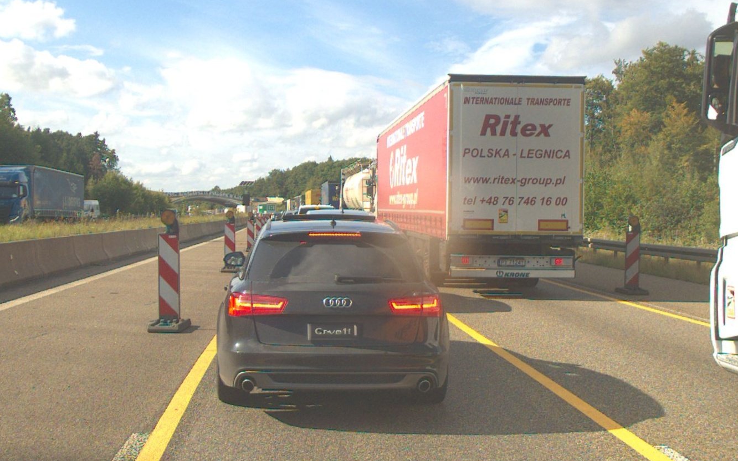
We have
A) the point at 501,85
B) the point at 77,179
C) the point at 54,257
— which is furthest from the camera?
the point at 77,179

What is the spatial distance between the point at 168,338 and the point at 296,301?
5.00m

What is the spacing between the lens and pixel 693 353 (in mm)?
10190

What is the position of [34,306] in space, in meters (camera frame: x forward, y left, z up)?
(14.14, 5.36, -1.15)

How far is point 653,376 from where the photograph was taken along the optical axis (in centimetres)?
884

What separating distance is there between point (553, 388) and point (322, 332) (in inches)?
103

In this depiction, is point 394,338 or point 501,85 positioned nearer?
point 394,338

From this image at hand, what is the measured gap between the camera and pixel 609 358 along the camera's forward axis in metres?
9.81

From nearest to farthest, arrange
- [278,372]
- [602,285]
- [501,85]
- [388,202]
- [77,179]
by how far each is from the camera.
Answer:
[278,372] → [501,85] → [602,285] → [388,202] → [77,179]

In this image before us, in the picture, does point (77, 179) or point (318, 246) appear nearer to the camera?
point (318, 246)

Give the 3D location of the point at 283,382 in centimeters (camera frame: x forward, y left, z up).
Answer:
(635, 60, -102)

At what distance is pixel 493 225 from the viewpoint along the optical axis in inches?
649

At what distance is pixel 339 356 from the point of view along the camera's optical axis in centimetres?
635

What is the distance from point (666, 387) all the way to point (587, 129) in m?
9.00

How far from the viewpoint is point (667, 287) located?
19322mm

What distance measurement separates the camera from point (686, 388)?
8.29 metres

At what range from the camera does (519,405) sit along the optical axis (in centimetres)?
734

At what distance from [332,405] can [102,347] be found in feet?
17.7

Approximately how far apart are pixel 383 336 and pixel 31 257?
15180mm

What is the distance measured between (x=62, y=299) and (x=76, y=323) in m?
3.33

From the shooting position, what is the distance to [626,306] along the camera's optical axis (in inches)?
612

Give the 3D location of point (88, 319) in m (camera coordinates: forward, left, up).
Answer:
(12.49, 3.96, -1.21)

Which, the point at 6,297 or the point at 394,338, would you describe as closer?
the point at 394,338
